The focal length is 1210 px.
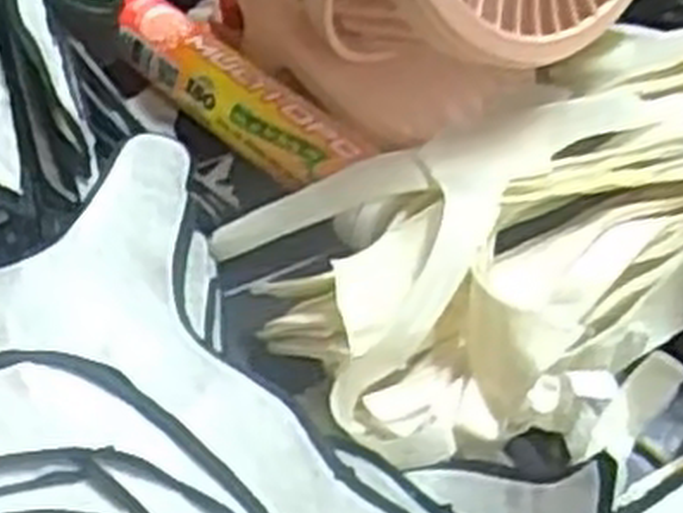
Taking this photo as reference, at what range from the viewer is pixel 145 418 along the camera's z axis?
310 mm

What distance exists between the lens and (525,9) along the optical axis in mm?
340

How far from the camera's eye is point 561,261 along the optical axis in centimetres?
33.9

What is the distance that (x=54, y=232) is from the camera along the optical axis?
13.12 inches

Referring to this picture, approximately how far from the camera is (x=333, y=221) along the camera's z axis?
1.176ft

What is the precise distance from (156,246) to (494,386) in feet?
0.323

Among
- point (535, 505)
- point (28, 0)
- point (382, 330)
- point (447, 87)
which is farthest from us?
point (447, 87)

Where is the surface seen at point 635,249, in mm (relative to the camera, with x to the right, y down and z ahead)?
(80, -2, 346)

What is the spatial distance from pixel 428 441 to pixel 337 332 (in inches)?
1.44

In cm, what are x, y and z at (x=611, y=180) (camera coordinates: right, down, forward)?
(7.6, -2.2, 35.7)

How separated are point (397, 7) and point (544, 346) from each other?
0.097 m

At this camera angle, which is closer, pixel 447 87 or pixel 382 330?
pixel 382 330

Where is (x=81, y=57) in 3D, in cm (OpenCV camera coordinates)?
(-8.3, -6.4, 38.1)

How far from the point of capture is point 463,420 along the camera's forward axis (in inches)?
12.12

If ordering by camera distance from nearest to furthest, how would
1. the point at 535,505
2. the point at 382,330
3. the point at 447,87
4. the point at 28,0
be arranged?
the point at 535,505, the point at 382,330, the point at 28,0, the point at 447,87

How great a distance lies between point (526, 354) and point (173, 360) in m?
0.091

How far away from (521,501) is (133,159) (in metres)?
0.142

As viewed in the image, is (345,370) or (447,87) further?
(447,87)

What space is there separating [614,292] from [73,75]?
0.562 ft

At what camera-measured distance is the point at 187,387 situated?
317 mm

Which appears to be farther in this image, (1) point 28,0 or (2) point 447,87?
(2) point 447,87

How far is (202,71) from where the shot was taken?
39.7 centimetres

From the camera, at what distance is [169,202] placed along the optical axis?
0.339m
